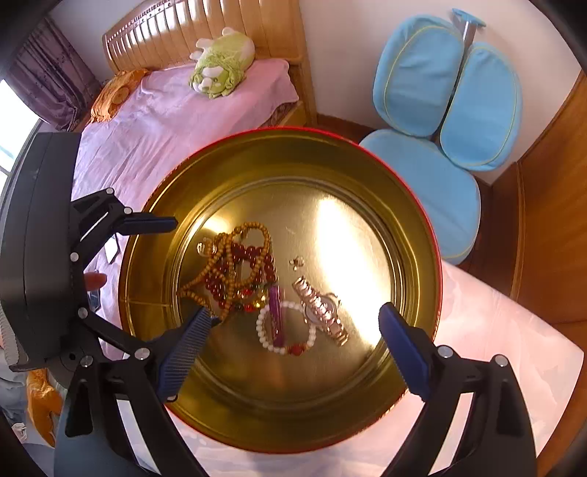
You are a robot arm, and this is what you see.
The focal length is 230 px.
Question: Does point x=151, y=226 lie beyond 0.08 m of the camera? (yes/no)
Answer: Yes

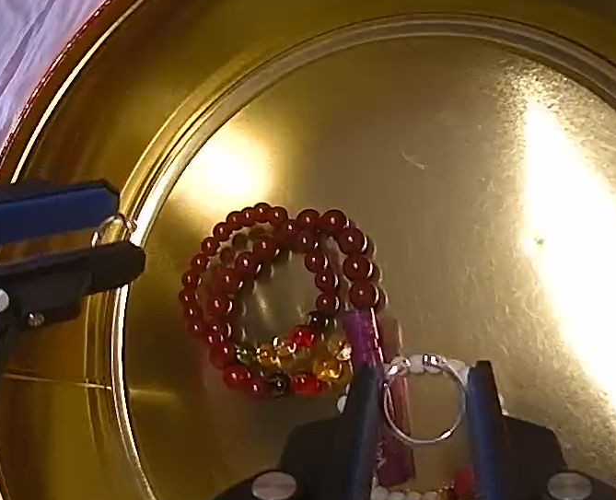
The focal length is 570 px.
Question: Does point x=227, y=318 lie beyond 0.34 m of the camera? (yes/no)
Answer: No

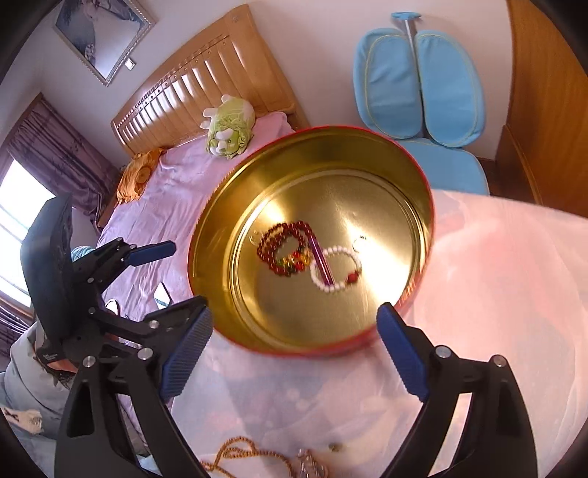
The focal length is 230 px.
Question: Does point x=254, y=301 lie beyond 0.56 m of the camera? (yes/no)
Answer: No

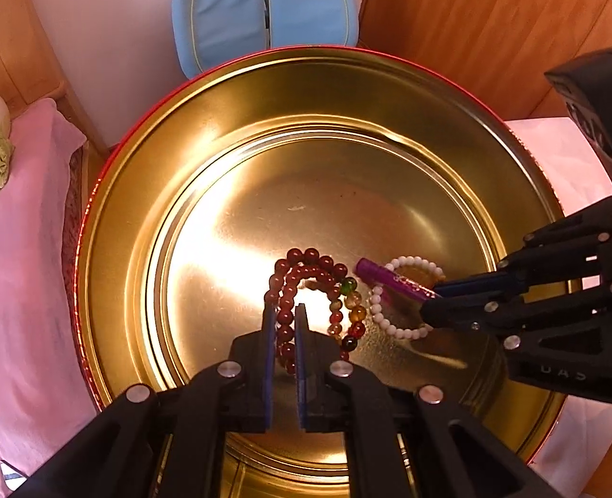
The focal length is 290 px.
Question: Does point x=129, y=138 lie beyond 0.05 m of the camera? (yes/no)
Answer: Yes

